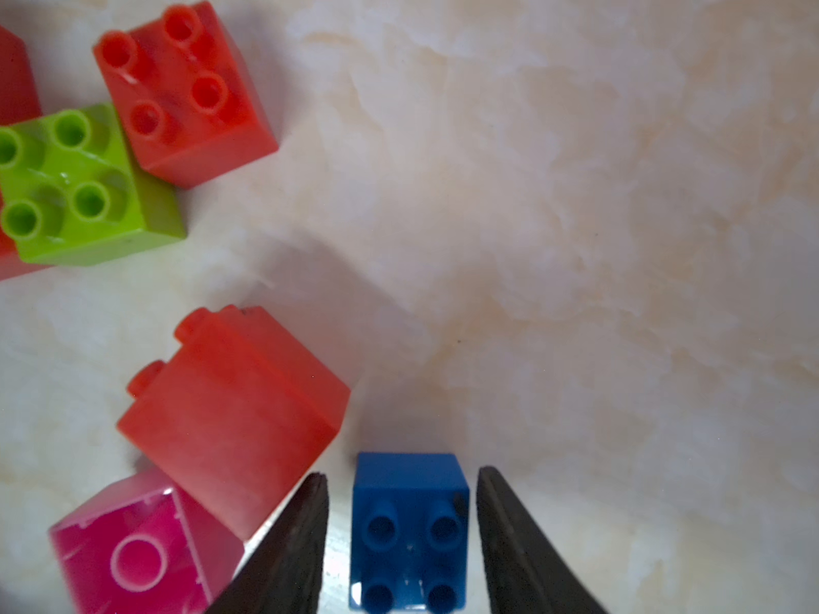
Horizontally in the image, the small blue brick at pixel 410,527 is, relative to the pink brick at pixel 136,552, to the right.
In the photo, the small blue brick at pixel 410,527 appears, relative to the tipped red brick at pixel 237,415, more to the right.
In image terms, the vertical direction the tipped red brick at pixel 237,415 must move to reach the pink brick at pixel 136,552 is down.
